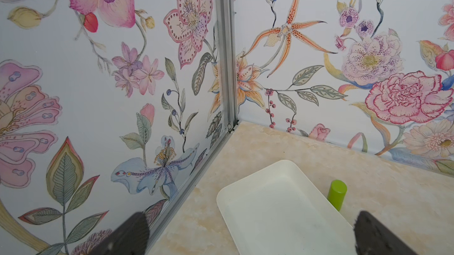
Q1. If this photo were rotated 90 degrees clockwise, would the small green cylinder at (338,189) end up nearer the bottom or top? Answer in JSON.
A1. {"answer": "bottom"}

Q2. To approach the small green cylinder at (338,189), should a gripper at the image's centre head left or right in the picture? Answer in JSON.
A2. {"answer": "right"}

